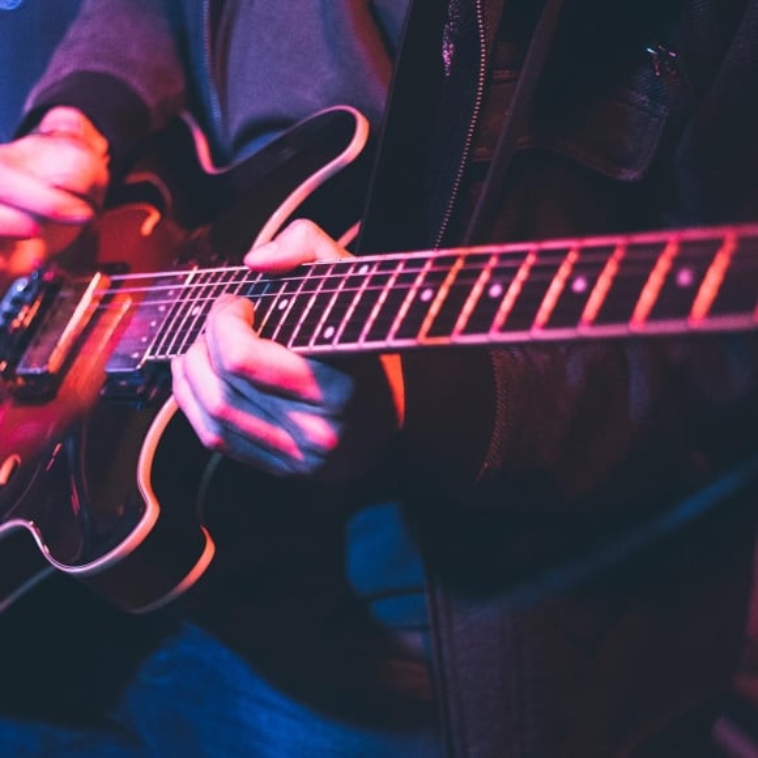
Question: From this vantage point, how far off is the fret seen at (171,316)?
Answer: approximately 58.3 cm

